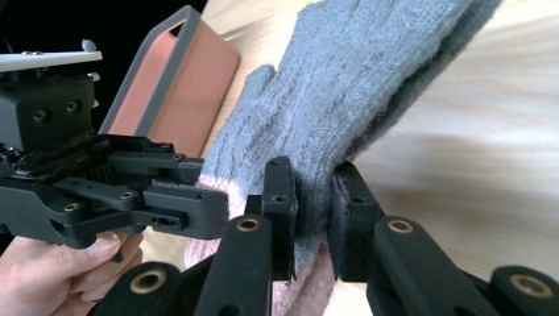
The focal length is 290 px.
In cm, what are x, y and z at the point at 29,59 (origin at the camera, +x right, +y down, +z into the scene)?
(-13.2, -5.2, 15.1)

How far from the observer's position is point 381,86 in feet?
0.28

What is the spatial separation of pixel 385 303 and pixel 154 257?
1.225 ft

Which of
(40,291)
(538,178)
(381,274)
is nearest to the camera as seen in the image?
(381,274)

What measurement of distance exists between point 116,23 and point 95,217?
0.93m

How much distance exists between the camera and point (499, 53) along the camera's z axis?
0.17m

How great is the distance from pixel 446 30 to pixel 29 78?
0.668ft

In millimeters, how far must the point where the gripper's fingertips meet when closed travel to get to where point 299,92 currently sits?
33

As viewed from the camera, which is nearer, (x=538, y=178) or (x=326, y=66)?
(x=326, y=66)

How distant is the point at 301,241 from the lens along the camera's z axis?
94 mm

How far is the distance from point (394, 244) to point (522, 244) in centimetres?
11.3

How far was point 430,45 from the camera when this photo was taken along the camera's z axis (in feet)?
0.26

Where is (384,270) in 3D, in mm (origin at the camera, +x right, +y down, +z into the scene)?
(24, 25, 64)

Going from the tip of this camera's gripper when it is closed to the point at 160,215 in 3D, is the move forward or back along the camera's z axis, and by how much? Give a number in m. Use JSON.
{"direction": "forward", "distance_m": 0.022}

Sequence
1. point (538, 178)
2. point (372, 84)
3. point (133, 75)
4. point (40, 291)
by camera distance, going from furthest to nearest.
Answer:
point (133, 75)
point (40, 291)
point (538, 178)
point (372, 84)

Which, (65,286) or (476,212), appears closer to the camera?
(476,212)

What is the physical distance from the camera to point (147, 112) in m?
0.32

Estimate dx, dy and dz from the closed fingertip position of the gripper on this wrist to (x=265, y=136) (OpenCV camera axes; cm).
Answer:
(-1.4, -1.6, 0.8)

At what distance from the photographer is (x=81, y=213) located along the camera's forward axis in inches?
5.13

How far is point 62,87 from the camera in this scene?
164 mm

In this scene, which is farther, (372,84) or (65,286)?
(65,286)

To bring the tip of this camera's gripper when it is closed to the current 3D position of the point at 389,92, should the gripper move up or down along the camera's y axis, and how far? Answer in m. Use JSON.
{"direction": "up", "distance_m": 0.026}

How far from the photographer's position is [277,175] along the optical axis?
0.09m

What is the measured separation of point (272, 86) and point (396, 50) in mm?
66

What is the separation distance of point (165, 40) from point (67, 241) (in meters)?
0.42

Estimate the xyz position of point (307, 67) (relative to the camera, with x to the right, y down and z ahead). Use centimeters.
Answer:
(1.2, -3.7, 11.8)

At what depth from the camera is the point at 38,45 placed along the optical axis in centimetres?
81.7
